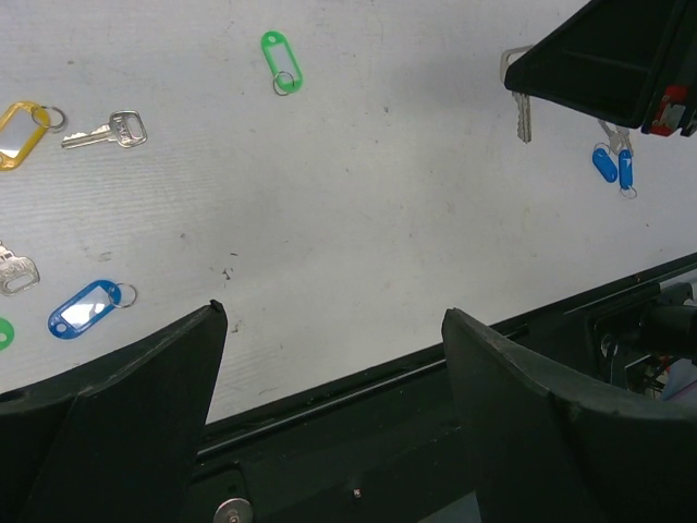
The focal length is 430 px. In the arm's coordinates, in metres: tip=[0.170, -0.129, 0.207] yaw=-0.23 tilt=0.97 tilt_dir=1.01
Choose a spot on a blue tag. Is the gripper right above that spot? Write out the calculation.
Blue tag: at (98, 299)
Where the gripper would land: (232, 288)
Gap right in the picture: about -0.091 m
Gap up in the picture: about -0.007 m
Picture right, in the arm's axes = (cos(yaw), sin(yaw)) = (cos(-0.23), sin(-0.23)) = (0.974, -0.228)
Picture up, in the arm's axes = (-sin(yaw), cos(yaw)) = (0.228, 0.974)
Move = gap right * picture right + gap up * picture up = -0.091 * (0.974, -0.228) + (-0.007) * (0.228, 0.974) = (-0.090, 0.014) m
Target = tip + move = (0.170, -0.129) + (-0.090, 0.014) = (0.080, -0.115) m
Distance to move = sqrt((-0.090)^2 + 0.014^2) = 0.091 m
Lined up (within 0.02 m)? 0.091 >= 0.02, so no
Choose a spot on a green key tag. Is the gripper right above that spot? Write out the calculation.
Green key tag: at (286, 73)
Where the gripper would land: (232, 288)
Gap right in the picture: about 0.039 m
Gap up in the picture: about 0.171 m
Picture right, in the arm's axes = (cos(yaw), sin(yaw)) = (cos(-0.23), sin(-0.23)) = (0.974, -0.228)
Picture up, in the arm's axes = (-sin(yaw), cos(yaw)) = (0.228, 0.974)
Move = gap right * picture right + gap up * picture up = 0.039 * (0.974, -0.228) + 0.171 * (0.228, 0.974) = (0.077, 0.158) m
Target = tip + move = (0.170, -0.129) + (0.077, 0.158) = (0.247, 0.029) m
Distance to move = sqrt(0.077^2 + 0.158^2) = 0.176 m
Lined up (within 0.02 m)? 0.176 >= 0.02, so no
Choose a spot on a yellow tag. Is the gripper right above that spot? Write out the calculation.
Yellow tag: at (20, 130)
Where the gripper would land: (232, 288)
Gap right in the picture: about -0.136 m
Gap up in the picture: about 0.102 m
Picture right, in the arm's axes = (cos(yaw), sin(yaw)) = (cos(-0.23), sin(-0.23)) = (0.974, -0.228)
Picture up, in the arm's axes = (-sin(yaw), cos(yaw)) = (0.228, 0.974)
Move = gap right * picture right + gap up * picture up = -0.136 * (0.974, -0.228) + 0.102 * (0.228, 0.974) = (-0.109, 0.130) m
Target = tip + move = (0.170, -0.129) + (-0.109, 0.130) = (0.061, 0.001) m
Distance to move = sqrt((-0.109)^2 + 0.130^2) = 0.170 m
Lined up (within 0.02 m)? 0.170 >= 0.02, so no
